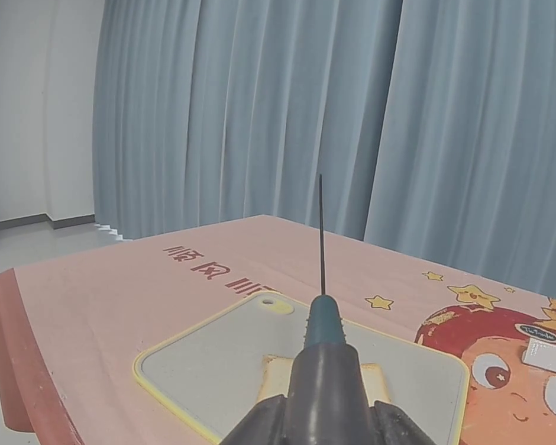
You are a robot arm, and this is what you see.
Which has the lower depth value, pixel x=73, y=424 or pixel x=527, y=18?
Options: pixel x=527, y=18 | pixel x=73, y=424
pixel x=73, y=424

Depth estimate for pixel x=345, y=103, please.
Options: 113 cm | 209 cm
113 cm

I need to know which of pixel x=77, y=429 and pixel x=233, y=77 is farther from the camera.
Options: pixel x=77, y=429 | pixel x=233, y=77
pixel x=233, y=77

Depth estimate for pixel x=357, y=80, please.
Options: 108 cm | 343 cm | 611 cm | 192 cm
108 cm

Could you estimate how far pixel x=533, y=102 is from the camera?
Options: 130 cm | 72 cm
72 cm

